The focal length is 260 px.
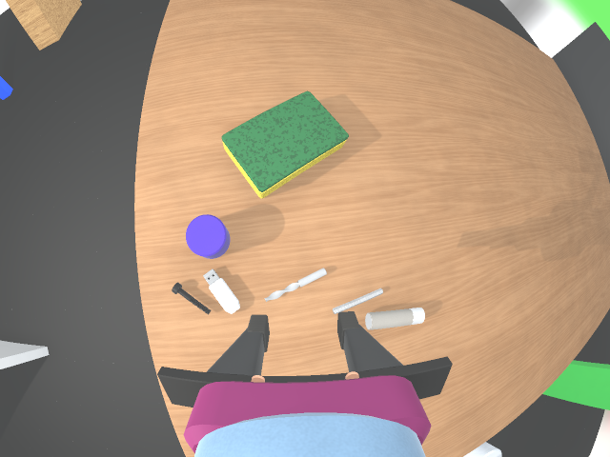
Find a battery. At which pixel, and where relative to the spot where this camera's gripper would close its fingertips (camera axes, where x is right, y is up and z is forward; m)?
[394,318], offset (0.092, -0.039, 0.107)

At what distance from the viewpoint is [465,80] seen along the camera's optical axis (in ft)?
1.214

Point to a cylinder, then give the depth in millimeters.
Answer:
(208, 236), 218 millimeters

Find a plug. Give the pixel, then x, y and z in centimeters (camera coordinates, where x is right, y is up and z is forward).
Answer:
(222,291), at (-7.8, -6.0, 23.1)

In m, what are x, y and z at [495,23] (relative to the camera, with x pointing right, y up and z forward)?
(0.634, 0.685, 0.503)

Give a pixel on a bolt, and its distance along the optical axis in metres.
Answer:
(190, 298), 0.225 metres

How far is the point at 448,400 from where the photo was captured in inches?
9.97

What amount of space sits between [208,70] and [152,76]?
0.266ft

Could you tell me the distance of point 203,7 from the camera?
0.310 metres

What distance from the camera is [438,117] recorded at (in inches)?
13.04

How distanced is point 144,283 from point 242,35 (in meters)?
0.360

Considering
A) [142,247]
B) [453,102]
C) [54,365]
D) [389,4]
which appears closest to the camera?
[142,247]

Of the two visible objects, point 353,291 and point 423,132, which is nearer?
point 353,291

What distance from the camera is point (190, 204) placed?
0.251 metres

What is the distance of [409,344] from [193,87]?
408 mm

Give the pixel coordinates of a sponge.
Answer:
[283, 142]

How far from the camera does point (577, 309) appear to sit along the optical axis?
33.2 cm

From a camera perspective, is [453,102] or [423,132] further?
[453,102]

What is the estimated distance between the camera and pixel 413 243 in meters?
0.283

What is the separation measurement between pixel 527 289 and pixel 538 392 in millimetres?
233

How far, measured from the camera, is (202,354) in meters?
0.224

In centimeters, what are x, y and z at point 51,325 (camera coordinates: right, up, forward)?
(-119.2, -45.6, 74.6)
